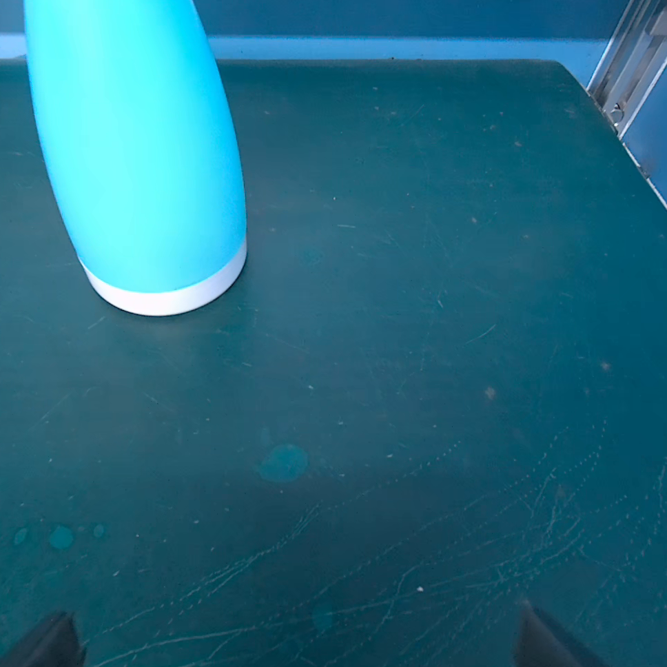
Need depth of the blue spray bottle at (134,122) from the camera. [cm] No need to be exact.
17 cm
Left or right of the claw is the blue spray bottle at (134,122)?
Left
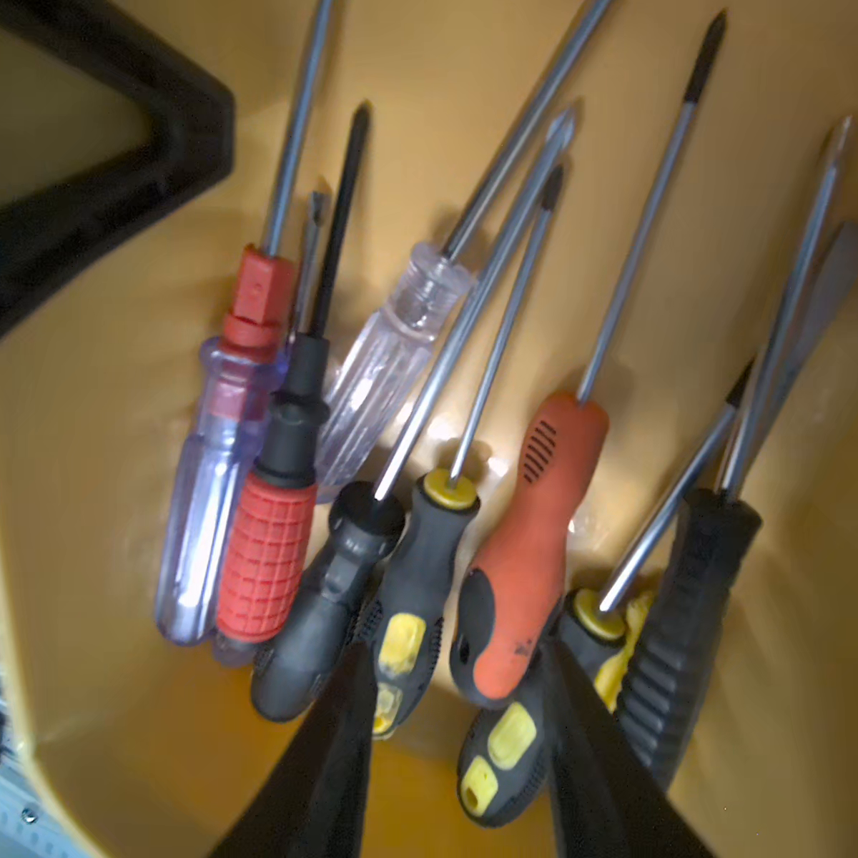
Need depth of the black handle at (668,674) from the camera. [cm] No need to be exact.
11 cm
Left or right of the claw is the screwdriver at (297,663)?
Left
